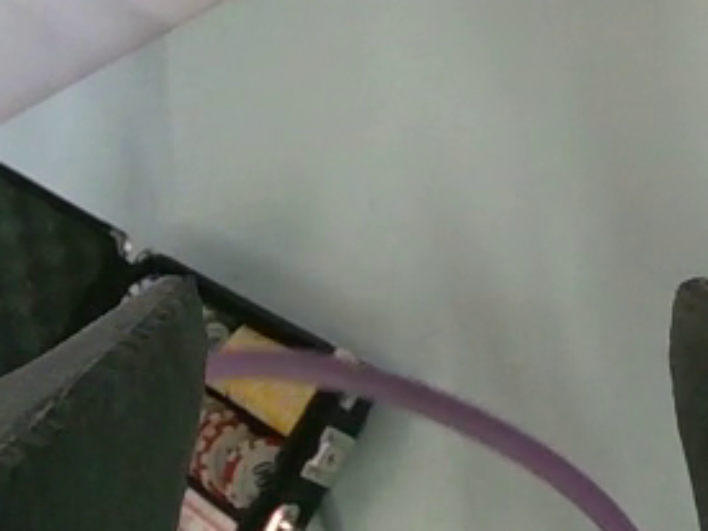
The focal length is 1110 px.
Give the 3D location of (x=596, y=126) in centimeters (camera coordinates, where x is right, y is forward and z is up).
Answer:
(13.2, 58.9, 7.5)

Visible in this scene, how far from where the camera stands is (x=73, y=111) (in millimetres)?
887

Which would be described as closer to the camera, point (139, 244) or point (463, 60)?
point (463, 60)

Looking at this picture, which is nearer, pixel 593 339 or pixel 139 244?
pixel 593 339

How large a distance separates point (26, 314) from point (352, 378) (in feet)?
0.765

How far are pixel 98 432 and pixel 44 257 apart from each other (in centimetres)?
60.7

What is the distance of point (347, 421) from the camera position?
58.1 centimetres

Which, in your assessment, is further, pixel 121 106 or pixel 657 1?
pixel 121 106

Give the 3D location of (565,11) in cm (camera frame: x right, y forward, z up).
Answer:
(12.5, 63.3, 14.9)

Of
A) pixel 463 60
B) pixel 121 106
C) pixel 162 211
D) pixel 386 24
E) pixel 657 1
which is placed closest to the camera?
pixel 657 1

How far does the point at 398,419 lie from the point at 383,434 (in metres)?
0.012

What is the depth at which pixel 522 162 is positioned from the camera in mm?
606

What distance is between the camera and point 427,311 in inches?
23.79

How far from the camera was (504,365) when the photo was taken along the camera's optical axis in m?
0.563

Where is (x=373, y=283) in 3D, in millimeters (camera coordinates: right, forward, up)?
(12, 635, -9)

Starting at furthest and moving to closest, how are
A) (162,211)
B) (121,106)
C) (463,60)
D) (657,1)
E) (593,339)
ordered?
(121,106)
(162,211)
(463,60)
(657,1)
(593,339)

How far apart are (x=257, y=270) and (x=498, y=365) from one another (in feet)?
0.626

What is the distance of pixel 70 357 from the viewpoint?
0.117 meters

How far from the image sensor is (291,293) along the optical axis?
66.9cm

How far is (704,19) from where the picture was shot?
1.883 ft

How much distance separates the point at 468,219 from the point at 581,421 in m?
0.140

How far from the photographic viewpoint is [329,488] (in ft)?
1.932

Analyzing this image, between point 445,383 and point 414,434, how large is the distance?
31mm
